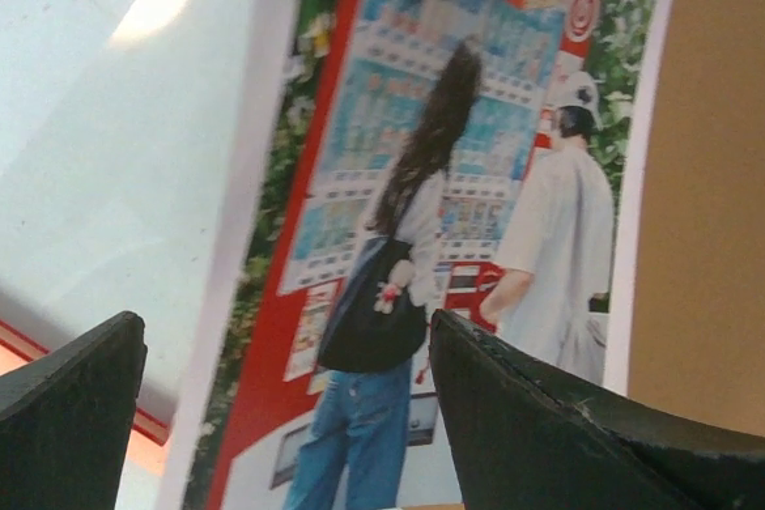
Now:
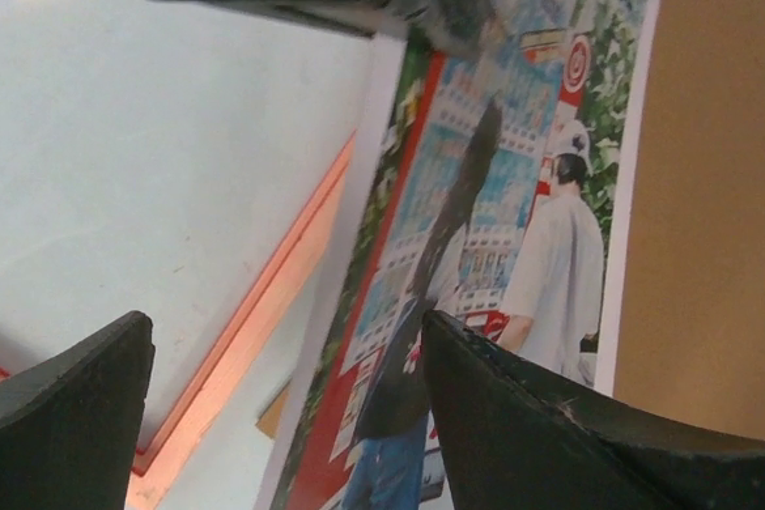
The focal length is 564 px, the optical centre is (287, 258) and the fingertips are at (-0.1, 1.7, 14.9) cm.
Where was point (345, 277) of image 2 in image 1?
[261, 196]
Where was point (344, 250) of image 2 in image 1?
[253, 168]
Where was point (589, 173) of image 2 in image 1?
[597, 127]
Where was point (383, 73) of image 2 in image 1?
[276, 6]
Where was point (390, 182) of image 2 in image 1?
[305, 110]
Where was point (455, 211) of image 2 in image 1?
[427, 155]
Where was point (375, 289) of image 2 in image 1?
[312, 216]
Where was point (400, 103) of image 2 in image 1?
[303, 35]
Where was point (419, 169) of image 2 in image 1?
[349, 103]
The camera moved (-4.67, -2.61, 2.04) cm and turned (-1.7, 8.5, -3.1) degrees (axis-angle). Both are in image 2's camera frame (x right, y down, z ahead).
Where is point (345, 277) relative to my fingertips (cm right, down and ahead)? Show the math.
Match in image 1: (261, 196)
Lens distortion: small
With the camera's turn undone = (261, 196) rotated by (1.7, -8.5, 3.1) degrees = (180, 174)
Disparity in x = 180 - 345 = -165 px
Pixels from centre = 180 - 287 = -107 px
Depth = (focal length · move right - pixels from centre · move ahead) / disparity = (564 · (-4.67) - (-107) · 2.04) / (-165) = (-2633.88 - (-218.28)) / (-165) = -2415.6 / (-165) = 14.6 cm
Right of the camera = (x - centre x) · depth / focal length = (345 - 287) · 14.6 / 564 = 1.5 cm
Down from the camera = (y - centre y) · depth / focal length = (277 - 258) · 14.6 / 564 = 0.5 cm
Offset = (right, down, depth) - fingertips = (1.5, 0.5, 14.6) - (-0.1, 1.7, 14.9) = (1.6, -1.2, -0.3) cm
Is that point where the fingertips would close? maybe
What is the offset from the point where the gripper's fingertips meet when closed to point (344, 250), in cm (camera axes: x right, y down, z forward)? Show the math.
Match in image 1: (253, 168)
Lens distortion: small
With the camera's turn undone = (253, 168) rotated by (1.7, -8.5, 3.1) degrees = (173, 145)
Disparity in x = 173 - 344 = -171 px
Pixels from centre = 173 - 287 = -114 px
Depth = (focal length · move right - pixels from centre · move ahead) / disparity = (564 · (-4.67) - (-114) · 2.04) / (-171) = (-2633.88 - (-232.56)) / (-171) = -2401.32 / (-171) = 14.0 cm
Right of the camera = (x - centre x) · depth / focal length = (344 - 287) · 14.0 / 564 = 1.4 cm
Down from the camera = (y - centre y) · depth / focal length = (250 - 258) · 14.0 / 564 = -0.2 cm
Offset = (right, down, depth) - fingertips = (1.4, -0.2, 14.0) - (-0.1, 1.7, 14.9) = (1.5, -1.9, -0.9) cm
Is that point where the fingertips would close? no
